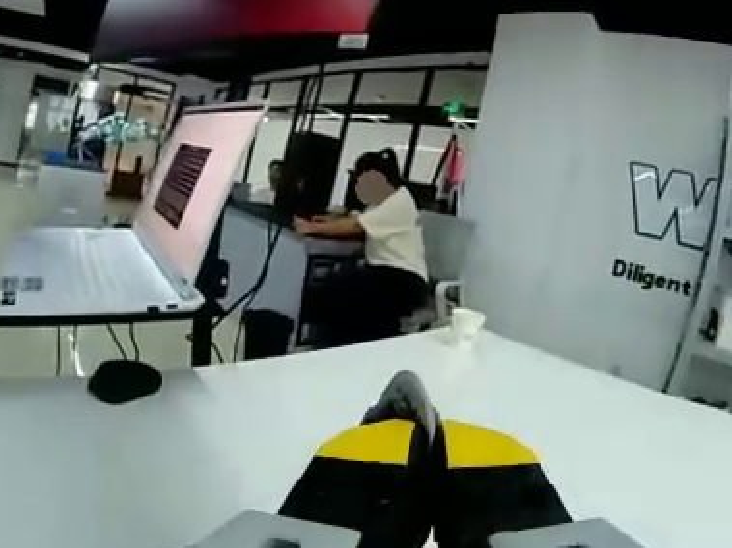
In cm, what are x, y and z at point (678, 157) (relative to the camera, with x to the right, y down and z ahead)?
(188.0, -67.3, 185.6)

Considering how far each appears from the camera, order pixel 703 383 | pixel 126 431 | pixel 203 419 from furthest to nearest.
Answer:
1. pixel 703 383
2. pixel 203 419
3. pixel 126 431

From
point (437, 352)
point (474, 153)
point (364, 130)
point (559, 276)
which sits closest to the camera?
point (437, 352)

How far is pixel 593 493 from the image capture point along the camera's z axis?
38.7 cm

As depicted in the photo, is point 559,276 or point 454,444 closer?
point 454,444

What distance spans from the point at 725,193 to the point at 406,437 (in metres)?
2.010

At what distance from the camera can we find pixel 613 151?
2129mm

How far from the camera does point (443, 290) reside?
209.4cm

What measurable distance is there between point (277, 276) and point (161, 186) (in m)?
1.656

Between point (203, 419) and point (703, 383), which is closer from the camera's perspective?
point (203, 419)

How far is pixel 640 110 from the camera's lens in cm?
198.2

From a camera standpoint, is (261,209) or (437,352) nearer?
(437,352)

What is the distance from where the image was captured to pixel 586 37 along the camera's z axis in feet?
6.775

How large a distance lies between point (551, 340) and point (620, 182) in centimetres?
111.1

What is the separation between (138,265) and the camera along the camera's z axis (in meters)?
0.503

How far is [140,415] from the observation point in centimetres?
39.4

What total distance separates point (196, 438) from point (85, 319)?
171 mm

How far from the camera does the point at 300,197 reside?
8.781 ft

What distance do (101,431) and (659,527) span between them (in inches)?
24.15

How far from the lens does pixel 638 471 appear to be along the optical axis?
42.5 cm

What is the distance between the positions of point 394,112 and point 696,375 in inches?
138.14

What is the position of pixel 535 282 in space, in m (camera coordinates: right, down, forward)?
(1.083, 0.071, 2.456)

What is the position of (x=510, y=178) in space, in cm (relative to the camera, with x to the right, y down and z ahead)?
(94.5, -62.1, 249.8)
